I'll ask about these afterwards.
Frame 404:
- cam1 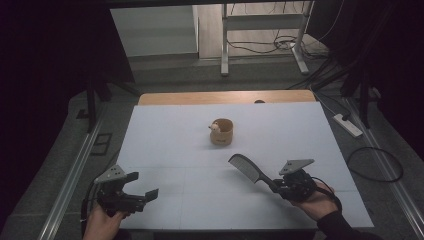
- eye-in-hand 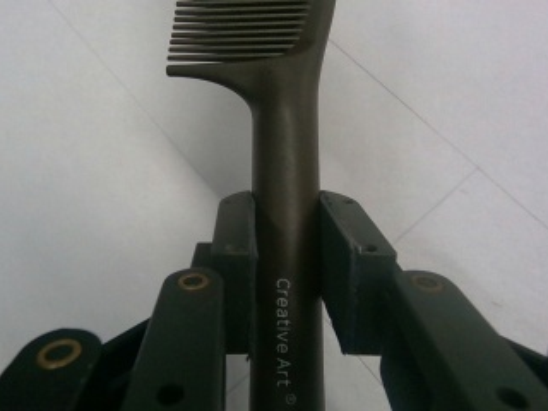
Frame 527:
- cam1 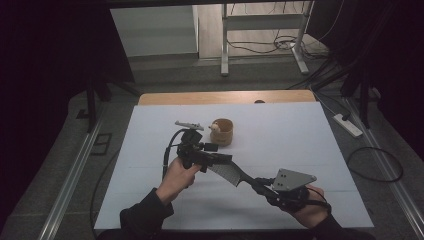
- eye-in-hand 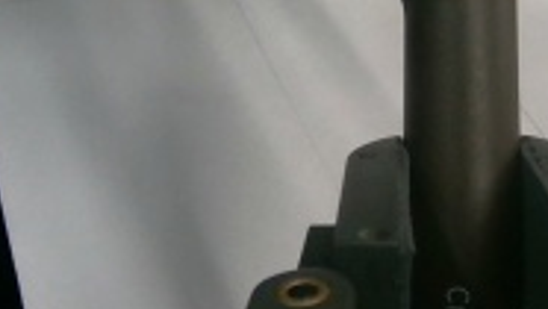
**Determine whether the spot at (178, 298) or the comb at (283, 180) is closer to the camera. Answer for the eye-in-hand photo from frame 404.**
the spot at (178, 298)

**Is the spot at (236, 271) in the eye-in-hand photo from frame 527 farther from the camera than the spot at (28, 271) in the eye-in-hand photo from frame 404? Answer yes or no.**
yes

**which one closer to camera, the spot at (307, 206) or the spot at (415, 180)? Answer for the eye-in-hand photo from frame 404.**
the spot at (307, 206)

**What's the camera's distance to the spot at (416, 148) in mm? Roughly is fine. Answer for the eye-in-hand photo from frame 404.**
167 millimeters

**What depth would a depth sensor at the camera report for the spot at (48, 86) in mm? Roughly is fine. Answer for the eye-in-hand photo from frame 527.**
272 millimeters

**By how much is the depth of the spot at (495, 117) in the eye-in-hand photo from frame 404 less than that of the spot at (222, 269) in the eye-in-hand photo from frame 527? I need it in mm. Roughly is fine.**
50 millimeters

